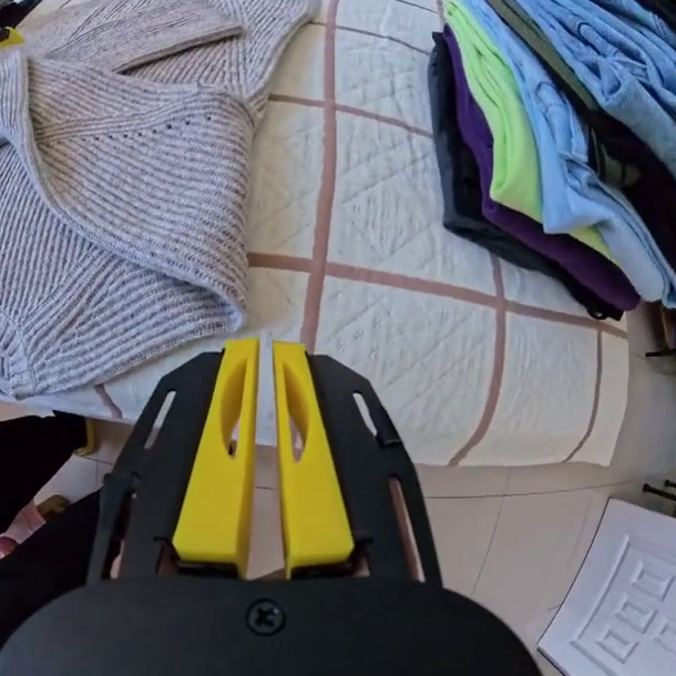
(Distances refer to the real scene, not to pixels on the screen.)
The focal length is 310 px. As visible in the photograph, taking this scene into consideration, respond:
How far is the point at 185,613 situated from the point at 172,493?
0.03 metres

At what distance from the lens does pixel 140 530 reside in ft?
0.16

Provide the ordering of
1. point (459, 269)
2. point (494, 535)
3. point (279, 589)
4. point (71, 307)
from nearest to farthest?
point (279, 589) → point (71, 307) → point (459, 269) → point (494, 535)

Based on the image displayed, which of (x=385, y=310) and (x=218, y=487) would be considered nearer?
(x=218, y=487)

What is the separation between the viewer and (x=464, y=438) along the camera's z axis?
0.903ft

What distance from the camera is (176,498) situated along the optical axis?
0.06m

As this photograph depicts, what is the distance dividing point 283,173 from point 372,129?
11.1 centimetres

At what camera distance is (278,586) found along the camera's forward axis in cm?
4.2

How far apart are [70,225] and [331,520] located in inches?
10.90

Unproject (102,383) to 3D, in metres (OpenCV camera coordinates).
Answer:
(-0.191, 0.032, 0.204)

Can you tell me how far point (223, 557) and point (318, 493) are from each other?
0.03 meters

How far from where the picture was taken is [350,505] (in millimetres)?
66

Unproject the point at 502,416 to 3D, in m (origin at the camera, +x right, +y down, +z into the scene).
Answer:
(0.165, 0.070, 0.283)

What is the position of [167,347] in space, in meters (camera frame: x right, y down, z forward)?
(-0.125, 0.004, 0.207)

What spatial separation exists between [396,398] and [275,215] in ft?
0.58

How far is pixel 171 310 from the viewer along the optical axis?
0.20 meters

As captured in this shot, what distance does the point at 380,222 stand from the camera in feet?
0.87

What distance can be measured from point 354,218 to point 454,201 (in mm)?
94

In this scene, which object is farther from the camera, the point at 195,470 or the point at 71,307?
the point at 71,307

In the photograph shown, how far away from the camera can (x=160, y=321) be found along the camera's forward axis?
0.20 meters

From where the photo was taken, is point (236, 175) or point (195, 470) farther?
point (236, 175)

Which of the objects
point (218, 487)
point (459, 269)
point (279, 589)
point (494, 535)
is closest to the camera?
point (279, 589)

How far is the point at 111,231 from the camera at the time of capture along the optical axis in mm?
187
